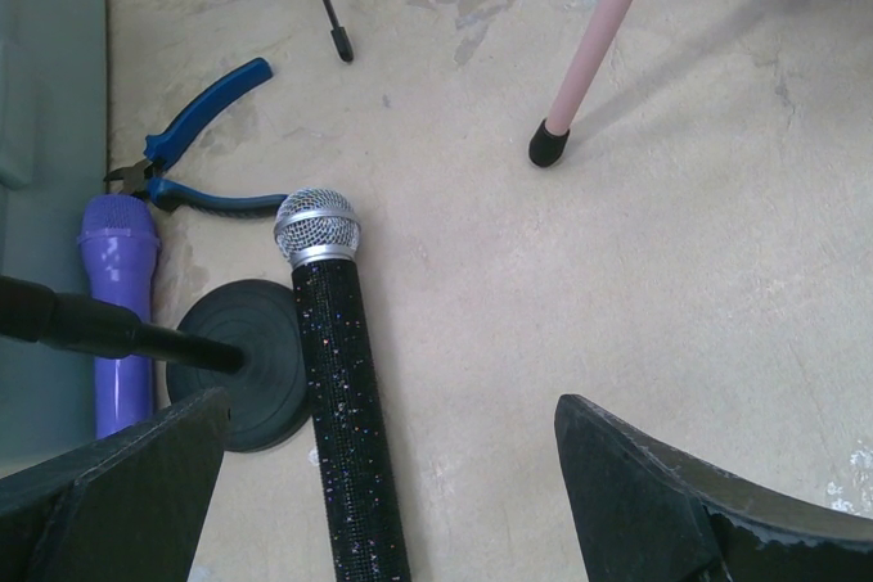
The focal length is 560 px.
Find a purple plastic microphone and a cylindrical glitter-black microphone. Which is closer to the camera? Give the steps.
Purple plastic microphone: pixel (117, 240), depth ≈ 35.5 cm
Cylindrical glitter-black microphone: pixel (314, 219), depth ≈ 31.4 cm
Comparison: 31.4 < 35.5
Answer: cylindrical glitter-black microphone
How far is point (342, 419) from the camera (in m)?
0.296
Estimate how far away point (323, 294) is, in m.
0.311
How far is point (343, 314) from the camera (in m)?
0.310
